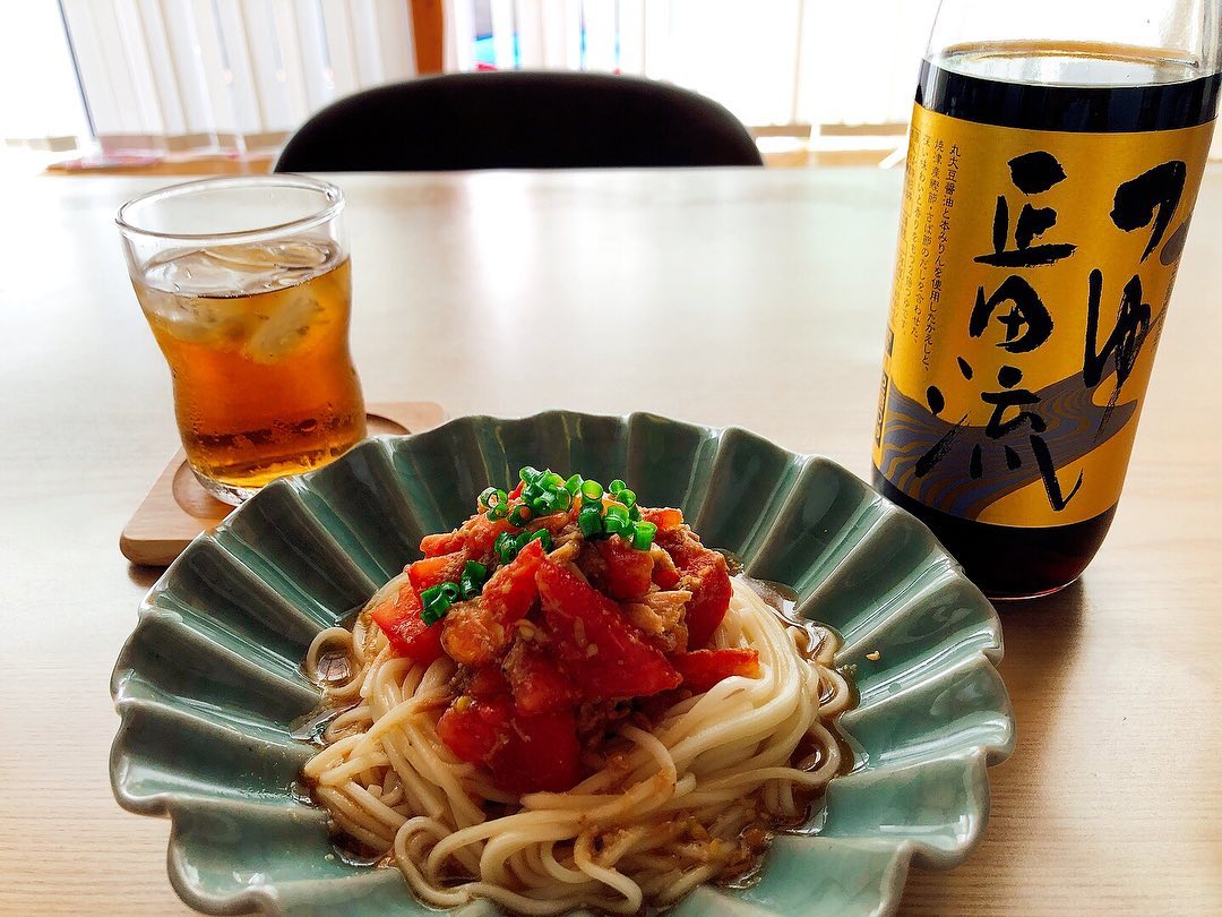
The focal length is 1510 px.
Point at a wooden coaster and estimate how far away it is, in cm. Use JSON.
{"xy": [204, 508], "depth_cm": 47.4}
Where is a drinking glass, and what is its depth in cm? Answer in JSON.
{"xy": [250, 322], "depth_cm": 45.5}
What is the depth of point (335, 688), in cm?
40.8
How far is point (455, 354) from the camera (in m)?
0.590
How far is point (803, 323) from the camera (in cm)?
61.1
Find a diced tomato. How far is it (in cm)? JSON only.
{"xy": [597, 640], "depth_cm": 36.6}
